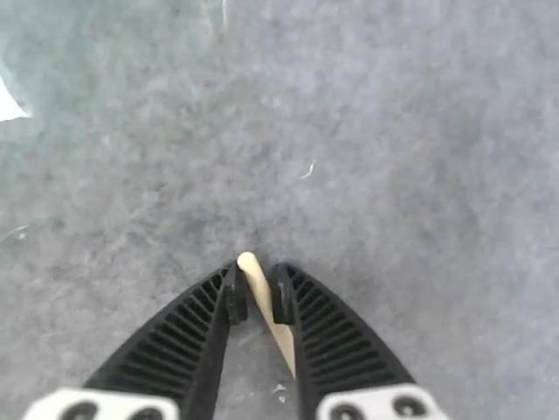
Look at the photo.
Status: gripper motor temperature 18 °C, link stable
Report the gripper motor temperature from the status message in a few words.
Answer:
18 °C
Quick check: how far is the single wooden chopstick at (255, 274) from pixel (402, 62)?
Answer:
0.070m
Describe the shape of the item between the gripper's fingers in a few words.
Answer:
long and thin, rounded tip
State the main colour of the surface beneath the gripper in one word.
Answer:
Grey
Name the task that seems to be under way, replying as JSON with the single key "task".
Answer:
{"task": "gripping a thin stick"}
Estimate the distance from the camera to the single wooden chopstick at (255, 274).
Answer:
0.111m
